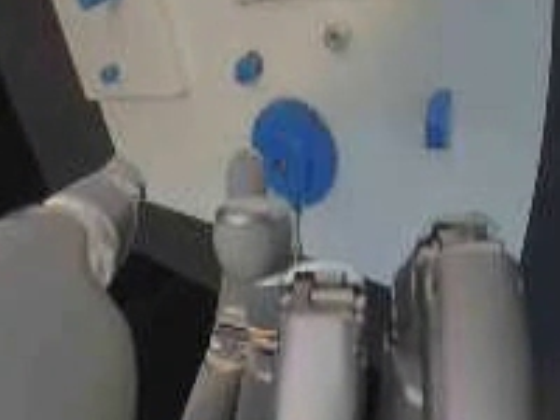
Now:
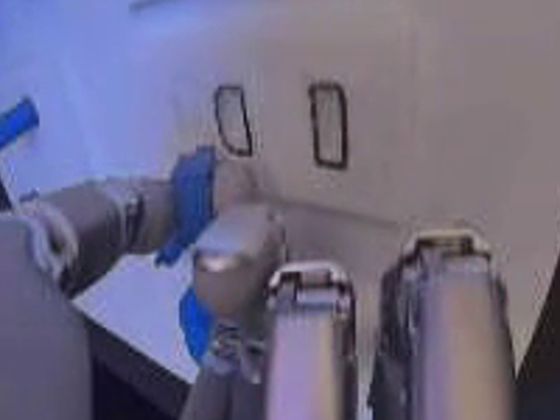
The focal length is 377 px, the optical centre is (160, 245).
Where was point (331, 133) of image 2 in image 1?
out of view
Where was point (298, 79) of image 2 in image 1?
out of view
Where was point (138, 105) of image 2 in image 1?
out of view
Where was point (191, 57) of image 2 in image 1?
out of view
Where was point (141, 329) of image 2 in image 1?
[208, 193]
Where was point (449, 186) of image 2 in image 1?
out of view
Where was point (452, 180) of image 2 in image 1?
out of view
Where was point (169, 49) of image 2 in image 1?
out of view
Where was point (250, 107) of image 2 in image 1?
out of view
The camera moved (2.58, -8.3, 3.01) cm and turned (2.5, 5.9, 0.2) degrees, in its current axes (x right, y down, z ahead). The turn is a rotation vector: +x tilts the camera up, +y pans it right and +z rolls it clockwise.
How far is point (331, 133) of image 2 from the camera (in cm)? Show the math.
Match in image 1: out of view, so can't triangulate
Estimated depth: about 11.3 cm
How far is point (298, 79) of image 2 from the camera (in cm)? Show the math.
Match in image 1: out of view, so can't triangulate
Estimated depth: about 11.3 cm
